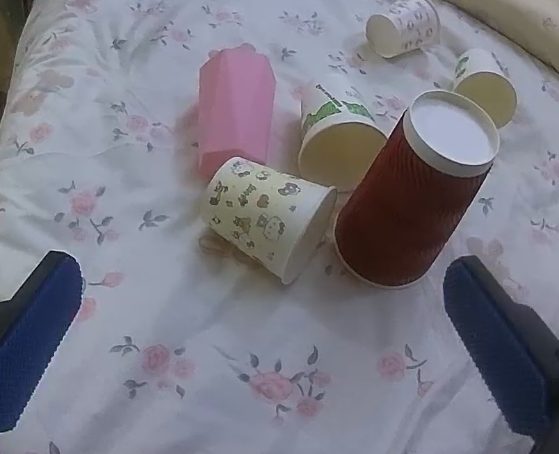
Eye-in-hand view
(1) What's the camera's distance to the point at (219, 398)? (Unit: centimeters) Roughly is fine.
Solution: about 24 centimeters
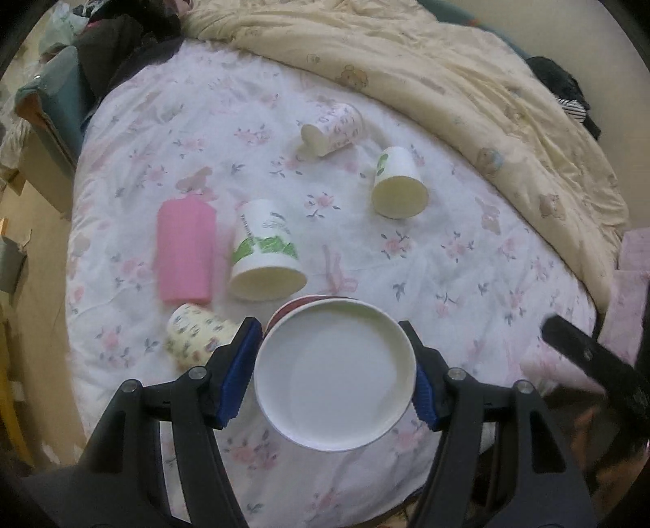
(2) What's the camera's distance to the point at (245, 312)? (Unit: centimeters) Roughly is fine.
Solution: about 24 centimeters
